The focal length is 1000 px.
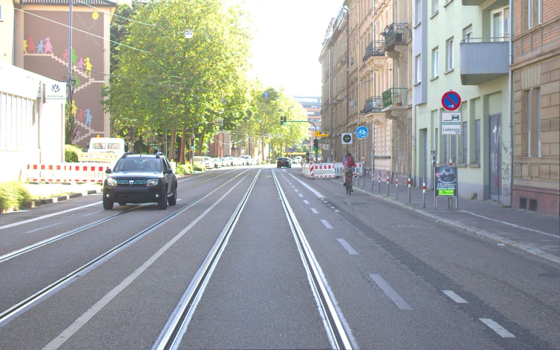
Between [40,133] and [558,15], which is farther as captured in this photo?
[40,133]

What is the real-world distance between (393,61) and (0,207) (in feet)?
122

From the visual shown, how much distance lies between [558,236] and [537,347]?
456 inches

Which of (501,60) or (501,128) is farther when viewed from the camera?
(501,128)

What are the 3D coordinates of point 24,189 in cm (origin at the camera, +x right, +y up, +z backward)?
(-763, -54, -3007)

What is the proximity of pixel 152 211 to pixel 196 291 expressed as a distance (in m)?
15.6

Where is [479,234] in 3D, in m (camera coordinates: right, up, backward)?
(4.21, -1.32, -20.84)

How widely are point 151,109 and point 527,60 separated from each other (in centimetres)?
5272

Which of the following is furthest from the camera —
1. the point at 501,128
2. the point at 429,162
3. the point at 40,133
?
the point at 40,133

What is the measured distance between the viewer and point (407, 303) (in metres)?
10.5

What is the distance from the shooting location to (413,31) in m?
53.2

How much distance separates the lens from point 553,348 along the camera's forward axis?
8.39 meters

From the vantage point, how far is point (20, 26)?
76.7m

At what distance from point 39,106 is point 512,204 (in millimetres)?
31322

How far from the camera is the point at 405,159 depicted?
56.3m

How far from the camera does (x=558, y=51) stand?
2538 centimetres

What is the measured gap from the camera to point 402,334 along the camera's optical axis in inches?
347

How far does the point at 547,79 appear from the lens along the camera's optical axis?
26.8 metres

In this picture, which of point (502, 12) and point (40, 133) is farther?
point (40, 133)

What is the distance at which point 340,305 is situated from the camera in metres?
10.3

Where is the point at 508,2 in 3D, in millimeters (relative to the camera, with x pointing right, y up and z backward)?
(7380, 5393, -32049)

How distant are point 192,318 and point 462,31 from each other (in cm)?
3157

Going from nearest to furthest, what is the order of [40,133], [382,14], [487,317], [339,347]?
[339,347] → [487,317] → [40,133] → [382,14]
